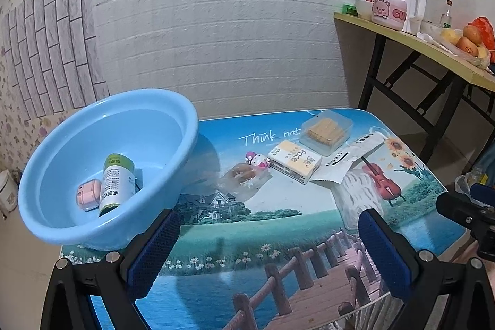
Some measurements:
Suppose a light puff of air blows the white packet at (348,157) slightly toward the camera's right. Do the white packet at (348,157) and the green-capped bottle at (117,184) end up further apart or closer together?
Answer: further apart
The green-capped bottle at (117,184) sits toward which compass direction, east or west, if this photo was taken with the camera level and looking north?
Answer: west
